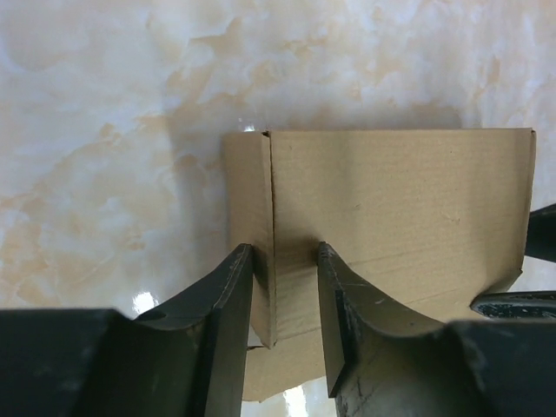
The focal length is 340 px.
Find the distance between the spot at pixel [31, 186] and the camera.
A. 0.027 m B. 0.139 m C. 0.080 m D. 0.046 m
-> B
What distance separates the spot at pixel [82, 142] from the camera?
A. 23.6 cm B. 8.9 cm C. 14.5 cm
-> C
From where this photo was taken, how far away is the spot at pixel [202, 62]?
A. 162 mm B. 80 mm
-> A
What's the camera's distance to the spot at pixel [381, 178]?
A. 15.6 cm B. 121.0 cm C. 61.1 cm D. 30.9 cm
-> A
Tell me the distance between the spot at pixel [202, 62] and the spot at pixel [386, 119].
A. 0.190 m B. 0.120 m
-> B
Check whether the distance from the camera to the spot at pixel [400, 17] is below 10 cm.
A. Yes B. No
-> B
